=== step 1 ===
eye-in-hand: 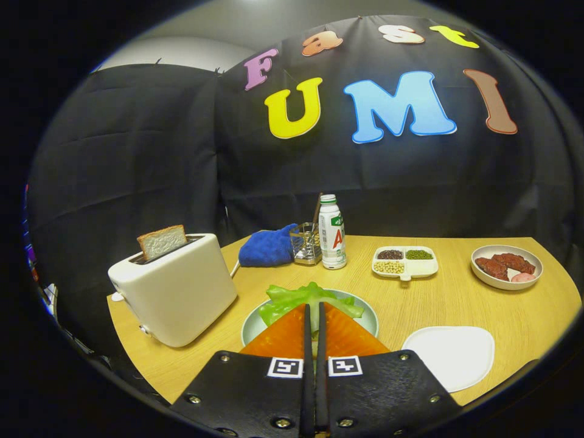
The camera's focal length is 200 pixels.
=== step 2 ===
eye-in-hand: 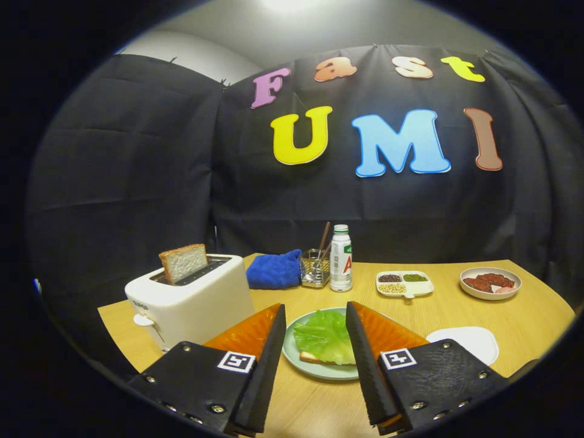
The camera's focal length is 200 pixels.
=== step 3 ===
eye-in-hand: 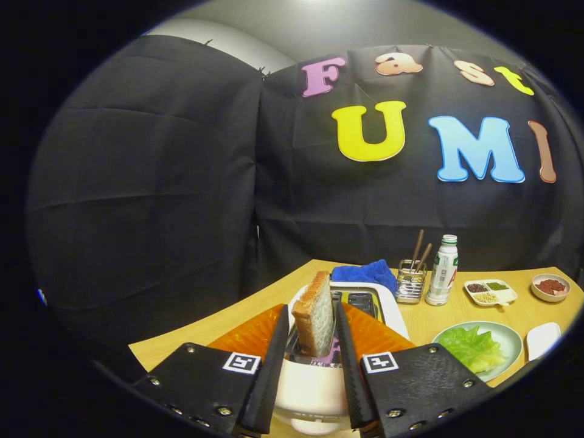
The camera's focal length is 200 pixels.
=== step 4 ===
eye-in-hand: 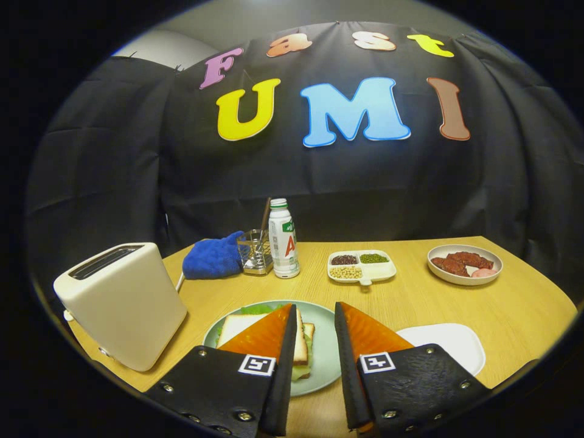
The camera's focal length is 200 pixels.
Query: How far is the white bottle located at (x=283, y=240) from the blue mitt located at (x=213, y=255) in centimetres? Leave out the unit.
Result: 20.2
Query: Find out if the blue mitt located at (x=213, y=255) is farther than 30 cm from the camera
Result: yes
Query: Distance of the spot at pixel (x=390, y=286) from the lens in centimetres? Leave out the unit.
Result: 35.4
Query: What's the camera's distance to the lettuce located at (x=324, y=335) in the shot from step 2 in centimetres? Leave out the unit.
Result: 26.0
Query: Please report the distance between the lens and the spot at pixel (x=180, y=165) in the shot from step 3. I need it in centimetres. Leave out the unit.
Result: 67.8
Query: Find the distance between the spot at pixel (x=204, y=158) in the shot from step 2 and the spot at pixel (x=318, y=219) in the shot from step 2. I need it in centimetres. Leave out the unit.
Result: 81.4
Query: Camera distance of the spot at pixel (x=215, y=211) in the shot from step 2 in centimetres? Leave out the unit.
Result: 111.8
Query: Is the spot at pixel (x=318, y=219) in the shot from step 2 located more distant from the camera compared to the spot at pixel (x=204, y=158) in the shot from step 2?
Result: no
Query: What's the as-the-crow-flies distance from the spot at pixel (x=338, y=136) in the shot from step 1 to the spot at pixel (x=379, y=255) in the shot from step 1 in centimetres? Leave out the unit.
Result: 48.7
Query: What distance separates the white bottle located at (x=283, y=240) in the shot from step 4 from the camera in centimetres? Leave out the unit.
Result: 43.8
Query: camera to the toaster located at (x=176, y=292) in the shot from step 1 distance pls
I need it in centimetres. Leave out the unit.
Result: 24.8
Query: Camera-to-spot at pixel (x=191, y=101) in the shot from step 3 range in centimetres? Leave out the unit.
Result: 64.2
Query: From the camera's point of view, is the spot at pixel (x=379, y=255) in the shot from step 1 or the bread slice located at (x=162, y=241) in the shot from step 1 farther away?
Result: spot at pixel (x=379, y=255) in the shot from step 1
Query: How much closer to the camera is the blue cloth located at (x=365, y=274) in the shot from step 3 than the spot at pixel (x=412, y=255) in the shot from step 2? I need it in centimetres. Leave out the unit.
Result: 13.7
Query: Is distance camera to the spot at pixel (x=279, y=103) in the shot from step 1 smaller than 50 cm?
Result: no
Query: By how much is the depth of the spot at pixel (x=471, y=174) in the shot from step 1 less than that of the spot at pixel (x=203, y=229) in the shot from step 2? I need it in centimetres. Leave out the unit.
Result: 69.3
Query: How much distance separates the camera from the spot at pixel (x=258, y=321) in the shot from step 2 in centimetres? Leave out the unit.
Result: 11.3
